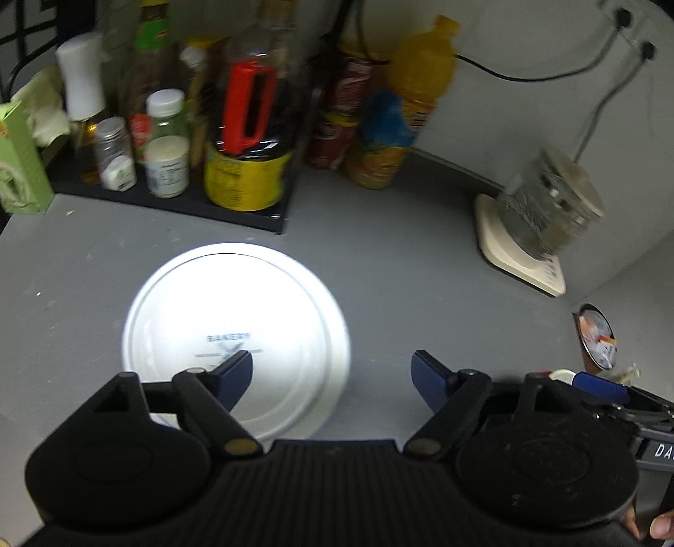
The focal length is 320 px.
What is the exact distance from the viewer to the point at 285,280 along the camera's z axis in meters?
0.32

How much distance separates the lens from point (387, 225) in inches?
17.73

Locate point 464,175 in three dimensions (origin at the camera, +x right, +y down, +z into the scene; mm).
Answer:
(245, -197, 528)

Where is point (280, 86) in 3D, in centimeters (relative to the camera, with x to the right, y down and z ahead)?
(-4.8, -18.0, 24.8)

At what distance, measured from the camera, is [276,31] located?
0.21 meters

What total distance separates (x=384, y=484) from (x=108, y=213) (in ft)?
1.39

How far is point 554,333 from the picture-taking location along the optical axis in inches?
18.10

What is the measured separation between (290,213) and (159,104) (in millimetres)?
220

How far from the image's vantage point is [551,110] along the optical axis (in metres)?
0.38

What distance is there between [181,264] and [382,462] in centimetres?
29.1

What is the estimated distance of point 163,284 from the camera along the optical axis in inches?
10.90

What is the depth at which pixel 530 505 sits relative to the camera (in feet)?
0.12

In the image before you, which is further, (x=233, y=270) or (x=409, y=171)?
(x=409, y=171)

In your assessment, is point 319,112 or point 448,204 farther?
point 448,204

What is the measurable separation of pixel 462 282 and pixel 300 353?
275 millimetres

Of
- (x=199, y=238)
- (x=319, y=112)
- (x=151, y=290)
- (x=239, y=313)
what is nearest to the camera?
(x=151, y=290)

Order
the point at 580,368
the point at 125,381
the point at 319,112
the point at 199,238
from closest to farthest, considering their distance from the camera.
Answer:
the point at 125,381 → the point at 199,238 → the point at 319,112 → the point at 580,368

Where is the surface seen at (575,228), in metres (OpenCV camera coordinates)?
(0.376, -0.081, 0.373)

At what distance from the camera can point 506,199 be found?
0.46 metres

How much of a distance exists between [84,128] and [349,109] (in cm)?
35.2

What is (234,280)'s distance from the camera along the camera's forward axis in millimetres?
313

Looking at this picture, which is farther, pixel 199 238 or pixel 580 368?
pixel 580 368

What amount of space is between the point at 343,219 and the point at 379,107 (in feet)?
0.54
